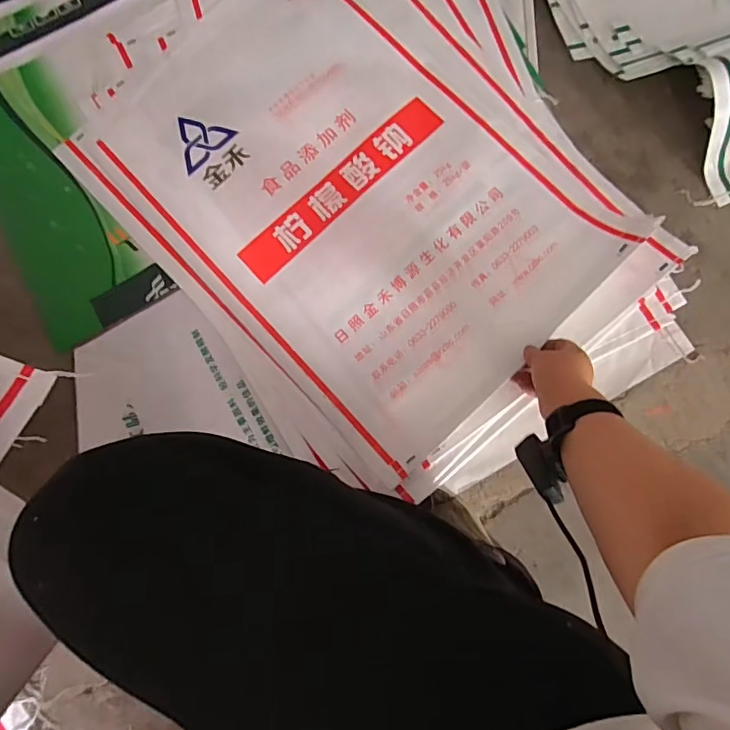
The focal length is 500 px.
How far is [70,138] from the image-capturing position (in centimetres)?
81.2

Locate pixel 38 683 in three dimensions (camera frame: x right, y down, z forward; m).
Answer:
(-0.435, 0.425, 0.691)

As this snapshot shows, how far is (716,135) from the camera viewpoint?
2.204 feet

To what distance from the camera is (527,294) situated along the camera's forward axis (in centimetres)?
69.3

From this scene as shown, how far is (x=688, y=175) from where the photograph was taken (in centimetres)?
72.3

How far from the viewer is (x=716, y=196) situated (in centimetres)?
71.7

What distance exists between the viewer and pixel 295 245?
0.746 m

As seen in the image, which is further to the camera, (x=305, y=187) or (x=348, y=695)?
(x=305, y=187)

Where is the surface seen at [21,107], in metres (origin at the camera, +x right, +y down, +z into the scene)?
(-0.563, -0.424, 0.839)

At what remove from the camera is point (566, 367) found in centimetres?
55.4

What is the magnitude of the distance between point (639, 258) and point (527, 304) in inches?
6.25

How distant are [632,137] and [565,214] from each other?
6.82 inches

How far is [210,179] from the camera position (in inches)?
30.42

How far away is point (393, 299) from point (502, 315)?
15.7cm

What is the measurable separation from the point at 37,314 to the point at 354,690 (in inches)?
29.16

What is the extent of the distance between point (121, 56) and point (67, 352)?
491 mm

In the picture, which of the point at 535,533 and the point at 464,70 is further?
the point at 464,70

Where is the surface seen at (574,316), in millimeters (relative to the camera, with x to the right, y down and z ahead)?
(279, -65, 651)

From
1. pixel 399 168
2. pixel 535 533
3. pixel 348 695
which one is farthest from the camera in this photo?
pixel 399 168

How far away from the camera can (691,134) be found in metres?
0.713

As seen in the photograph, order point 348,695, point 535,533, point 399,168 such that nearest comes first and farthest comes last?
point 348,695 → point 535,533 → point 399,168

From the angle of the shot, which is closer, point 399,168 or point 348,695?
point 348,695

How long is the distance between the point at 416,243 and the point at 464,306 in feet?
0.385
